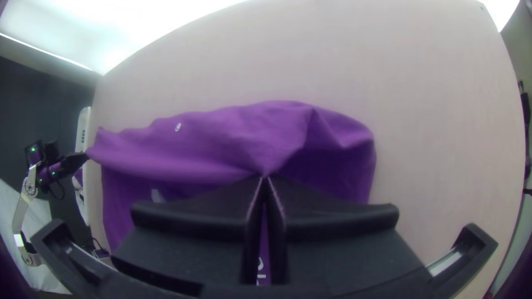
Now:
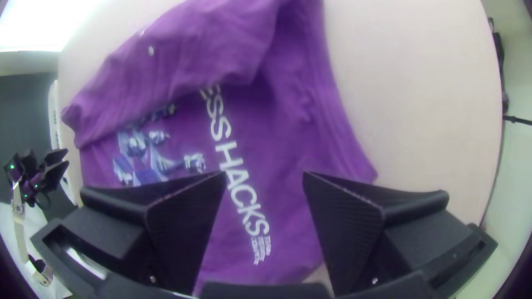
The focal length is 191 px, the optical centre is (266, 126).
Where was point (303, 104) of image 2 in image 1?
hidden
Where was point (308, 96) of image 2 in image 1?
hidden
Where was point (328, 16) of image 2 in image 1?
[374, 179]
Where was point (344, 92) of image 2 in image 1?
hidden
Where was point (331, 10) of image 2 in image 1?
[378, 172]
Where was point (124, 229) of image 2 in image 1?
on the gripper
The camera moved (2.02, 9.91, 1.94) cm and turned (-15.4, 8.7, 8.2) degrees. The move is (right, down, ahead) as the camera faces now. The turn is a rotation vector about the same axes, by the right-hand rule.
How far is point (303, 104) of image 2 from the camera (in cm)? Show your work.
Match in image 1: hidden, so can't triangulate
Depth by eye ≈ 16.9 cm
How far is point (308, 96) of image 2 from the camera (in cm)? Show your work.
Match in image 1: hidden, so can't triangulate
Depth by eye ≈ 16.9 cm
